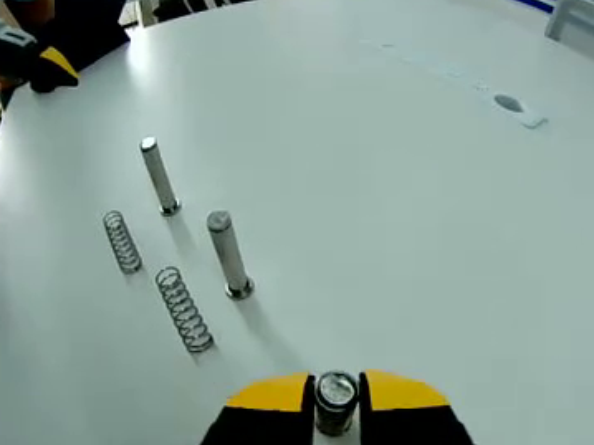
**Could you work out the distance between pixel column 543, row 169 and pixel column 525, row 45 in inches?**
19.8 inches

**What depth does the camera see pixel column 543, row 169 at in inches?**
10.3 inches

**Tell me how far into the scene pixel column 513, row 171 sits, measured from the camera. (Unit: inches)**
10.3 inches

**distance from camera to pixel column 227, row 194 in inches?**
9.9 inches

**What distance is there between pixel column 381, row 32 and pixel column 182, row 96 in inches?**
14.3 inches

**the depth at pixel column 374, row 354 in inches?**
6.5 inches

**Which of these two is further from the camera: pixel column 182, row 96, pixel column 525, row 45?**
pixel column 525, row 45

